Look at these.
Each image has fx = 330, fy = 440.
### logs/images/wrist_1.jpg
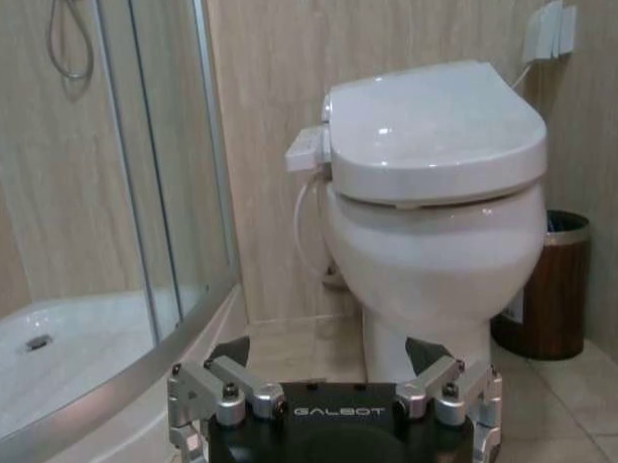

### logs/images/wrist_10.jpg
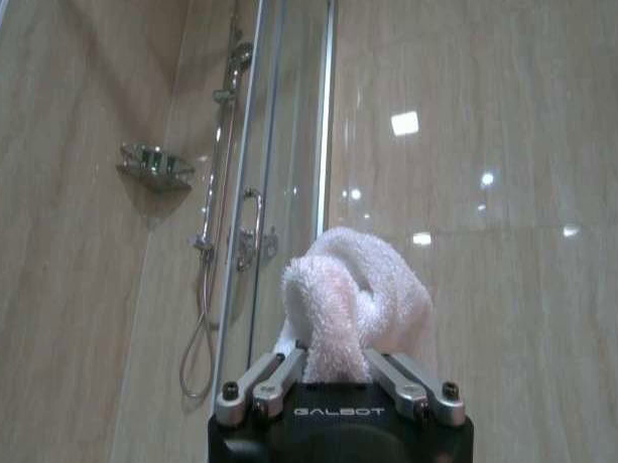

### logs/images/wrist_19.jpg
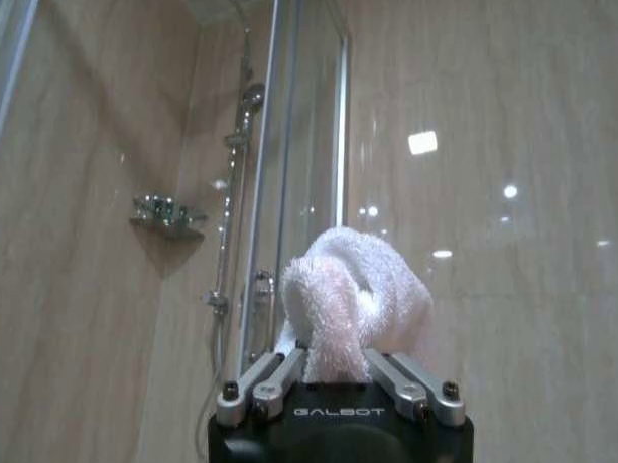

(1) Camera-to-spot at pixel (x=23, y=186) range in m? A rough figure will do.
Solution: 1.07 metres
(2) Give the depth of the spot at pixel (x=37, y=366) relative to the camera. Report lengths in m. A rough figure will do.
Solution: 1.07 metres
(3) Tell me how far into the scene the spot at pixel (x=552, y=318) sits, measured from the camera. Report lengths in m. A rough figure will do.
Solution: 0.90 metres
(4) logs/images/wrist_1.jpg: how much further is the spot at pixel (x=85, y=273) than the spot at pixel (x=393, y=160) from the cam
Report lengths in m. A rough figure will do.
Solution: 0.81 metres
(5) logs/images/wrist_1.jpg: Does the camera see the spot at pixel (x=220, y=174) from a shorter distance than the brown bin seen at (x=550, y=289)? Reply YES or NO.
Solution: NO
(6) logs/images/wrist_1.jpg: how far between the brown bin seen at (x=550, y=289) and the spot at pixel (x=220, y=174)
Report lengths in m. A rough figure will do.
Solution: 1.05 metres
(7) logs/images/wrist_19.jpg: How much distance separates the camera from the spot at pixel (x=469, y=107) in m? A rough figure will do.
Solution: 1.13 metres
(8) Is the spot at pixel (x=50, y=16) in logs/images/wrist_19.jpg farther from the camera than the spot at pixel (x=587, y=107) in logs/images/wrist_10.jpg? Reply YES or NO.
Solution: YES
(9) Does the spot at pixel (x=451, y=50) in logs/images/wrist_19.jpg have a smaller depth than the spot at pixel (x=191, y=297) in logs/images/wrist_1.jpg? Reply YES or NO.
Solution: NO
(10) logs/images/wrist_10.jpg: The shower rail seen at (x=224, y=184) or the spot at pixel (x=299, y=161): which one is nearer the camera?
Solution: the spot at pixel (x=299, y=161)
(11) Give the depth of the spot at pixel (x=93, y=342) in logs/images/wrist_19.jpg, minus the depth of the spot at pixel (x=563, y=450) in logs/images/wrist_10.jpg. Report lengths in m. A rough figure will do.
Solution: 0.39 metres
